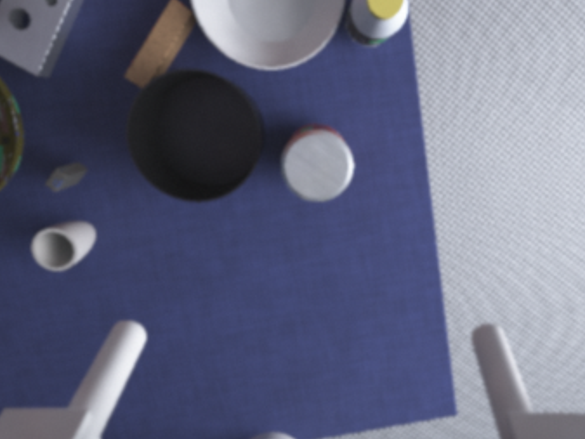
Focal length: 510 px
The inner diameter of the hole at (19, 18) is 2.1 centimeters.
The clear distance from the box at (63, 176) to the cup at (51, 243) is 3.6 centimeters.
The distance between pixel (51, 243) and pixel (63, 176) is 8.4 centimeters.
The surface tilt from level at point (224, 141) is 0 deg.
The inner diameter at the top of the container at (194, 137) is 12.4 centimeters.
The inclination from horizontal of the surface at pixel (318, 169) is 0 deg.
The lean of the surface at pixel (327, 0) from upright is 41 deg.
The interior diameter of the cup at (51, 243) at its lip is 3.9 centimeters.
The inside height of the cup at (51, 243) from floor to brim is 5.9 centimeters.
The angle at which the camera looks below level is 76 deg.
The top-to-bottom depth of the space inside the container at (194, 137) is 7.5 centimeters.
